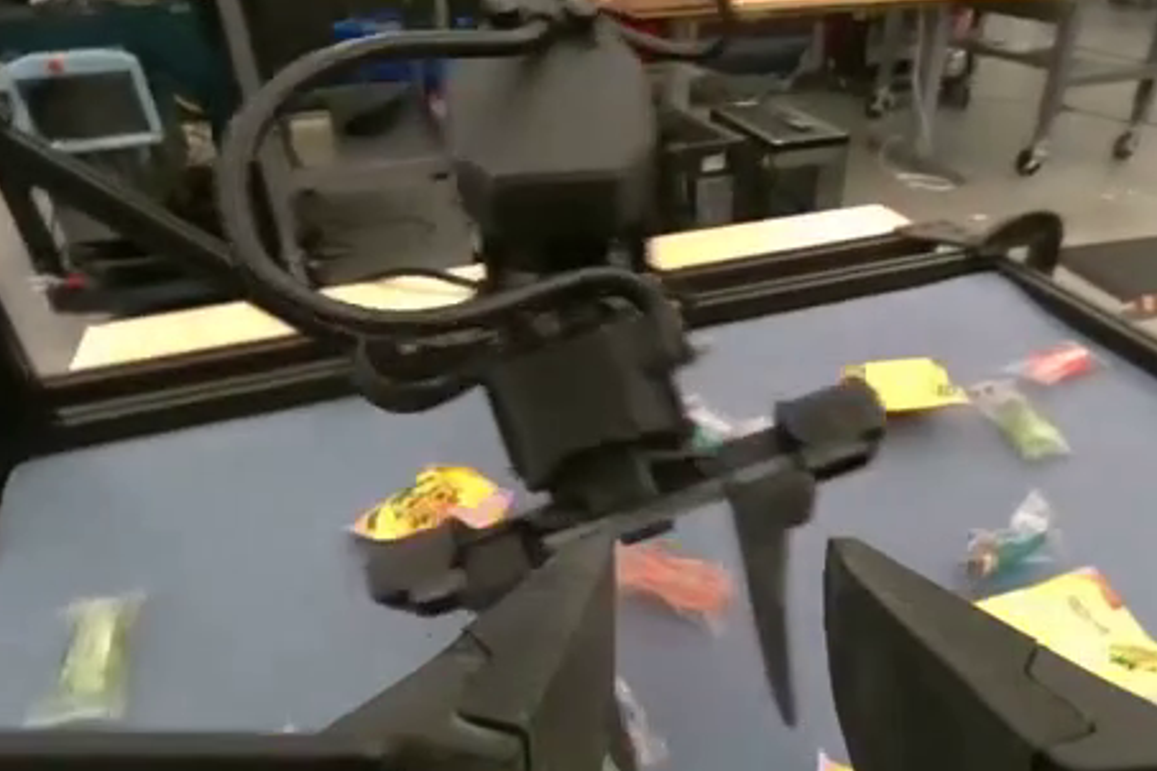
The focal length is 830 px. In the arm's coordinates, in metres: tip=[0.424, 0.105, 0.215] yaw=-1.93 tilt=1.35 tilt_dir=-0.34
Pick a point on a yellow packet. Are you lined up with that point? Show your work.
Yellow packet: at (1068, 611)
Where the gripper would land, going straight down: below the picture
Offset right in the picture ≈ 0.164 m
Offset up in the picture ≈ 0.192 m
Picture right, in the arm's axes = (cos(yaw), sin(yaw)) = (cos(-1.93), sin(-1.93)) = (-0.352, -0.936)
Picture up, in the arm's axes = (-sin(yaw), cos(yaw)) = (0.936, -0.352)
Move = offset right × picture right + offset up × picture up = 0.164 × (-0.352, -0.936) + 0.192 × (0.936, -0.352) = (0.122, -0.221) m
Goal = tip + move = (0.424, 0.105) + (0.122, -0.221) = (0.546, -0.116) m
Length of the move = √(0.122² + (-0.221)²) = 0.252 m
Lined up (within 0.02 m)? 0.252 ≥ 0.02, so no
